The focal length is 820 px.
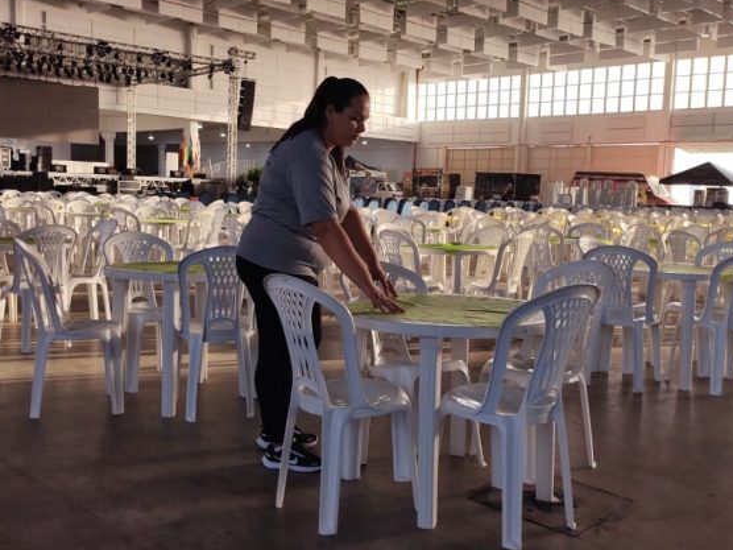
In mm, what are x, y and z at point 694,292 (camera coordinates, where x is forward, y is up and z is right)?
(4929, -102, 1961)

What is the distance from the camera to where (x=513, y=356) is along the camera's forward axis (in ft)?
11.4

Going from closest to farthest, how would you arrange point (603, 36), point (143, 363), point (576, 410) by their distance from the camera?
point (576, 410)
point (143, 363)
point (603, 36)

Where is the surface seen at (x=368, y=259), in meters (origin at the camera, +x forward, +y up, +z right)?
(3.06, 0.06, 0.01)

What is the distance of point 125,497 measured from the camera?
9.31 feet

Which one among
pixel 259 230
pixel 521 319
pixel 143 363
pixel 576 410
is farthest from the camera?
pixel 143 363

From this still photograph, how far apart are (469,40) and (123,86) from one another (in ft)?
33.6

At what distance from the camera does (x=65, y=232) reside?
5226 millimetres

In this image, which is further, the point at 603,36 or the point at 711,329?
the point at 603,36

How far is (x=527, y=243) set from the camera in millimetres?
6939

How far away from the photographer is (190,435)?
3.60 metres

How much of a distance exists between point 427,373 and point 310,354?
1.27 feet

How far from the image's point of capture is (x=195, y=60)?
21691mm

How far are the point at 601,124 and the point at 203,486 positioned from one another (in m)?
28.3

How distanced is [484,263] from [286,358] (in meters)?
5.43

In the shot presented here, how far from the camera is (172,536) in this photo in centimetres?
254

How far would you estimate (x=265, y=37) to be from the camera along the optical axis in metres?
23.7

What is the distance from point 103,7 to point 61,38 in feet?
17.4

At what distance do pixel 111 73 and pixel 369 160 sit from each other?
619 inches

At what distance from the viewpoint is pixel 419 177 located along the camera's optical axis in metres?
30.5

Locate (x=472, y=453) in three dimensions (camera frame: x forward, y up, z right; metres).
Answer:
(3.41, -0.73, 0.44)

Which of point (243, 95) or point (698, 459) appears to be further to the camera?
point (243, 95)

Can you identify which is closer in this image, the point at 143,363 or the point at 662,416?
the point at 662,416
